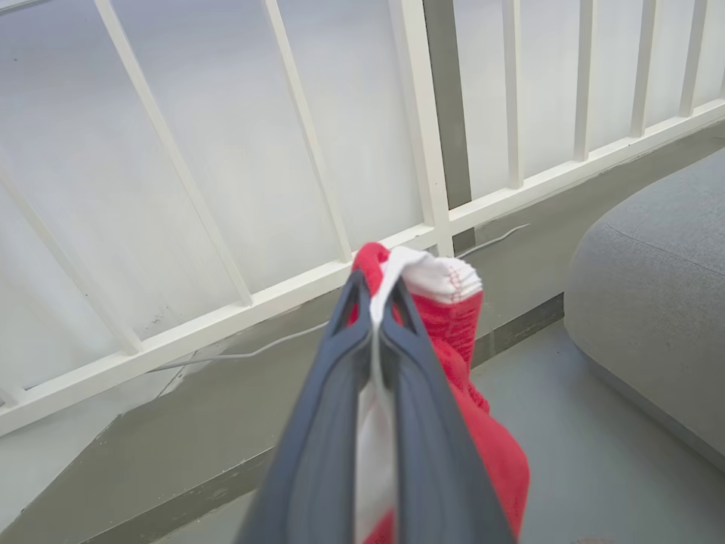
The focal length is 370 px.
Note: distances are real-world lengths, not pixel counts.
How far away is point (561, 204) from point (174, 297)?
3.501ft

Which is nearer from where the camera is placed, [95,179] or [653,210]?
[653,210]

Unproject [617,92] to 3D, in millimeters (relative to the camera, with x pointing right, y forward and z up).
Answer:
(676, 939, 476)

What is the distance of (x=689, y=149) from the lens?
1164mm

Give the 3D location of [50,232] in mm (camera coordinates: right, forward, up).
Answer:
(-417, 474, 53)

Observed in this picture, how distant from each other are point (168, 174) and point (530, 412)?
0.810 metres

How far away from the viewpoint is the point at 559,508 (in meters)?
0.518

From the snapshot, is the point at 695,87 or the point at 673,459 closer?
the point at 673,459

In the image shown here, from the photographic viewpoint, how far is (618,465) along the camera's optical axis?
0.544 metres

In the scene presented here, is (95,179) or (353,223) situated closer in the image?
(95,179)

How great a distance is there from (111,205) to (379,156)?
0.592 metres

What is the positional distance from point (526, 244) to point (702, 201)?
479 mm

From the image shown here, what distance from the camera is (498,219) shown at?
3.491ft

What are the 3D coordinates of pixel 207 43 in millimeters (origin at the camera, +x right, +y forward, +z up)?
(-289, 657, 426)

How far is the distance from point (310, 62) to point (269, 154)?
8.18 inches

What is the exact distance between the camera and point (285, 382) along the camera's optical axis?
2.407 feet

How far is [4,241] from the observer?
1.868 feet

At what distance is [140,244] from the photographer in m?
0.767

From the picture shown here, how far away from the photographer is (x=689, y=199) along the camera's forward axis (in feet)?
1.536

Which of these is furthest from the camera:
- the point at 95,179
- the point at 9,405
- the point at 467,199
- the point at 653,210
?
the point at 467,199

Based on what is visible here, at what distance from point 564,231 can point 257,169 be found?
0.773 meters

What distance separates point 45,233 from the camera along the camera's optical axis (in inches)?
18.62

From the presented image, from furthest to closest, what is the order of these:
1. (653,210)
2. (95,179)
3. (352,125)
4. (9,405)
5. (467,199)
(467,199) > (352,125) > (95,179) > (9,405) > (653,210)
